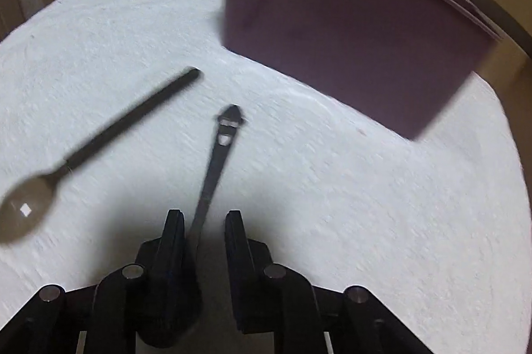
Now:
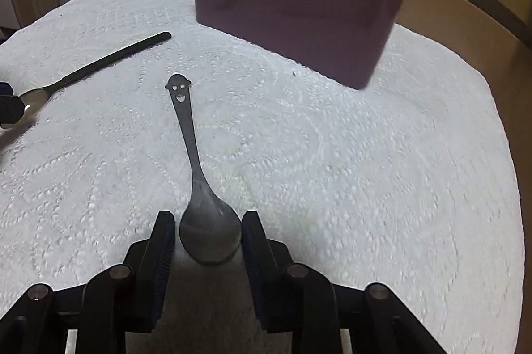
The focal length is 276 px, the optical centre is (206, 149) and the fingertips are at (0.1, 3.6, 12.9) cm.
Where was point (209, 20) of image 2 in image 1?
[243, 48]
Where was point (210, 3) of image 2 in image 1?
[246, 27]
